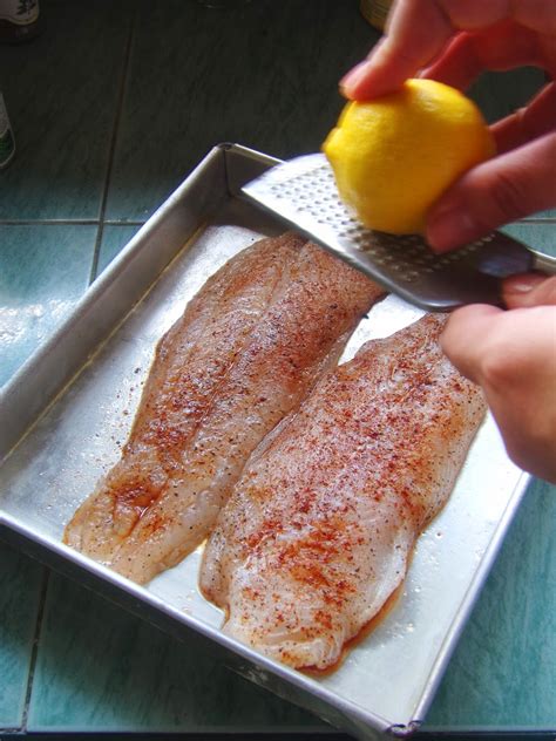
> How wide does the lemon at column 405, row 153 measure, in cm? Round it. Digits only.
6
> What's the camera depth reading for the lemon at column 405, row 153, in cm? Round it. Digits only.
44
